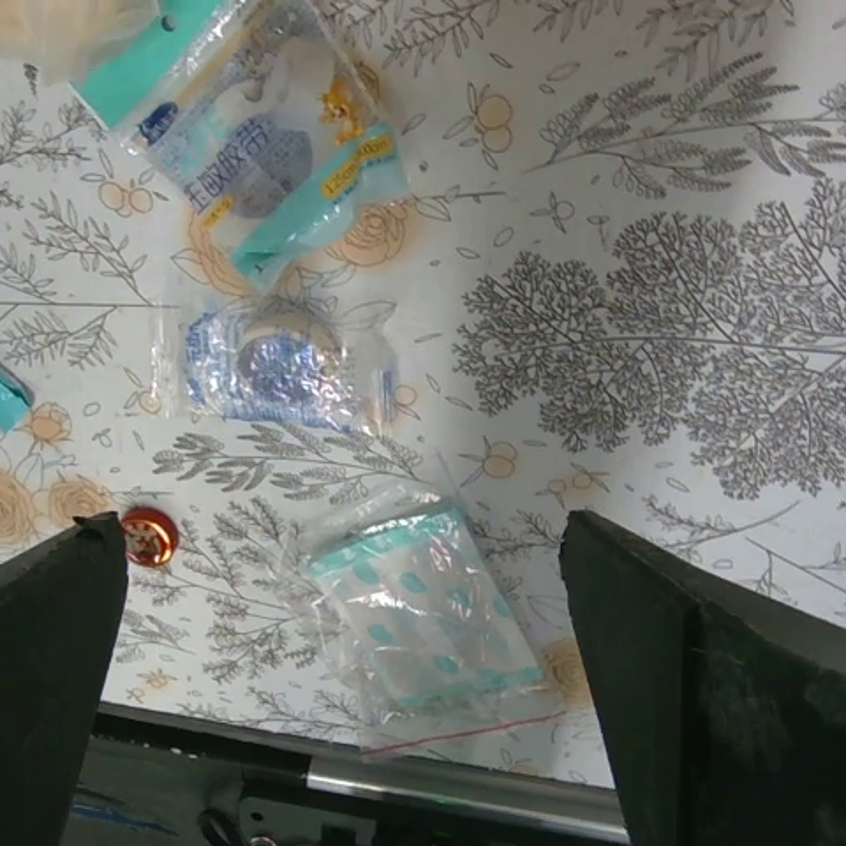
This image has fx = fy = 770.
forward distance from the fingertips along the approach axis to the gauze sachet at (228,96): 14.4 cm.
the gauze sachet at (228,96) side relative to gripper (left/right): Left.
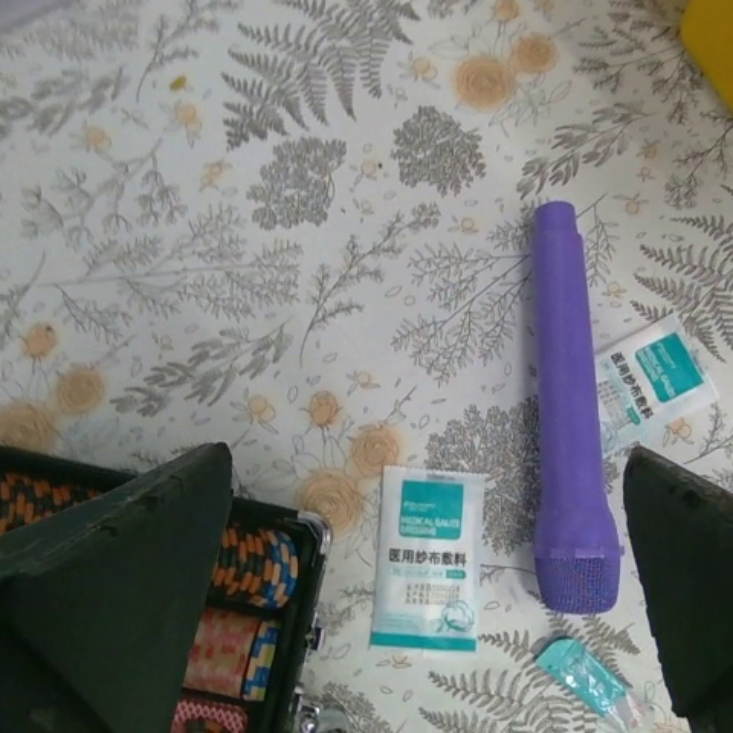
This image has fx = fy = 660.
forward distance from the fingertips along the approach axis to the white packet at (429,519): 9.6 cm.
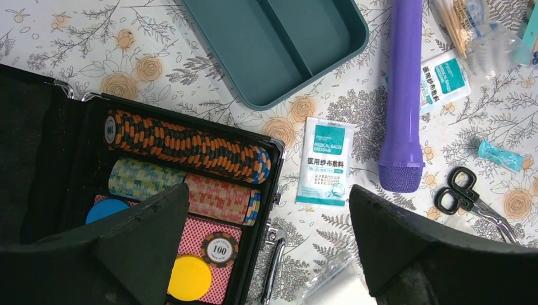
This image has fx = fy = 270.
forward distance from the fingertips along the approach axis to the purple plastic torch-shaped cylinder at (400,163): 9.5 cm.
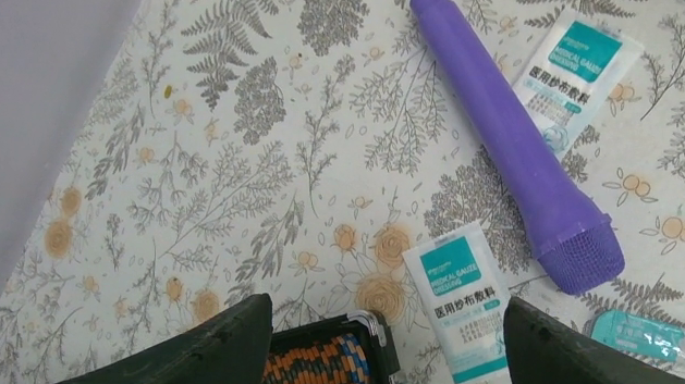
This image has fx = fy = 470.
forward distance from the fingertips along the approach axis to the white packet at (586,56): 21.1 cm.
